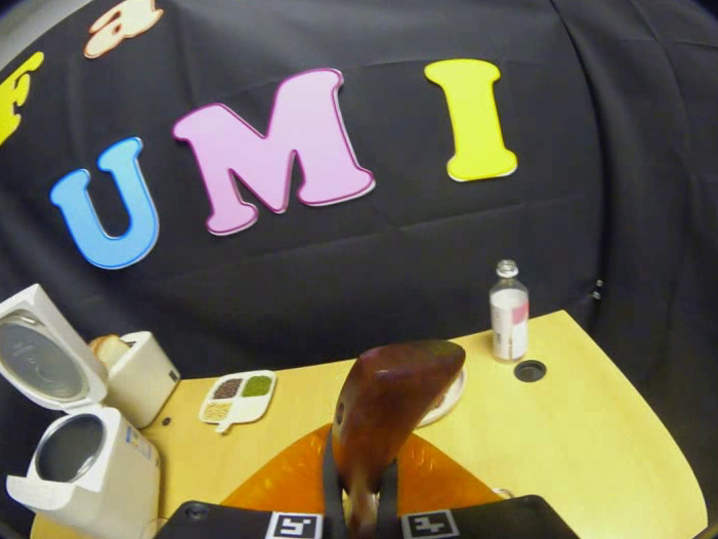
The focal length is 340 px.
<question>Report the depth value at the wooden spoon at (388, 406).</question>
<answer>76mm</answer>
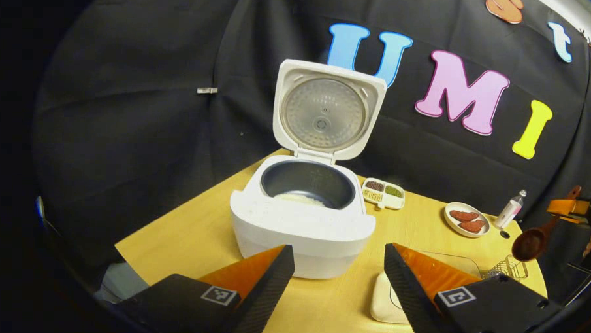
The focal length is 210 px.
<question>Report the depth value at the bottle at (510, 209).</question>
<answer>429mm</answer>
